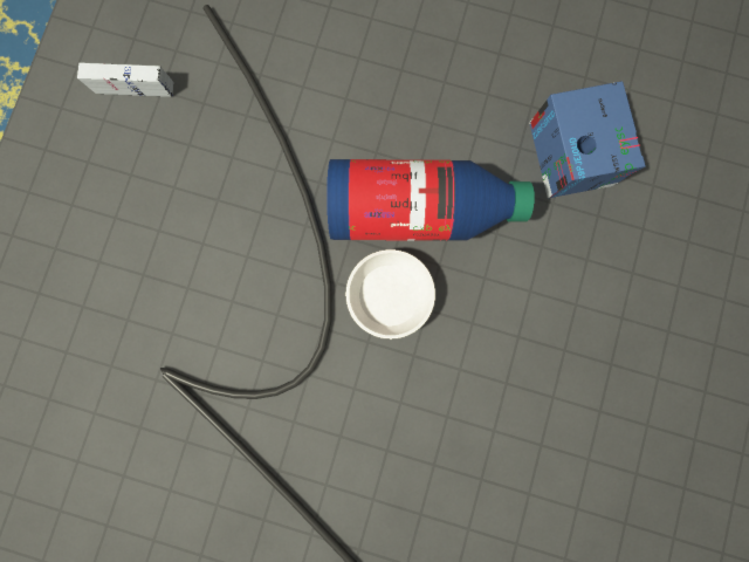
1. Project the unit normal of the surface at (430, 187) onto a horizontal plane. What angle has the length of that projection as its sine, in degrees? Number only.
1
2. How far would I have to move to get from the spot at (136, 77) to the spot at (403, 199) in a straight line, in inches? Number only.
9.3
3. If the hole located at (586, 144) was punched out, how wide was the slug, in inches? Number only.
0.6
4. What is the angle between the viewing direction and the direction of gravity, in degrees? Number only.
6
